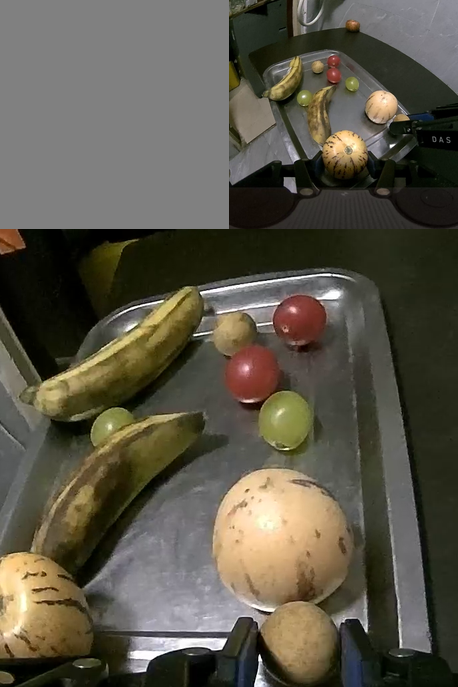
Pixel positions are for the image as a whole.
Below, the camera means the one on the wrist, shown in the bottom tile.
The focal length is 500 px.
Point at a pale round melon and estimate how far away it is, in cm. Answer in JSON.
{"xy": [281, 538], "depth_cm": 16.3}
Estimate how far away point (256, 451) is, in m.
0.250
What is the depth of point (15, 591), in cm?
15.8
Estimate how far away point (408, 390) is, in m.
0.262
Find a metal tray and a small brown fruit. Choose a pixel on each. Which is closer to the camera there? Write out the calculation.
Metal tray: at (393, 467), depth ≈ 21.1 cm
Small brown fruit: at (298, 643), depth ≈ 13.0 cm
Depths: 13.0 < 21.1
Closer to the camera: small brown fruit
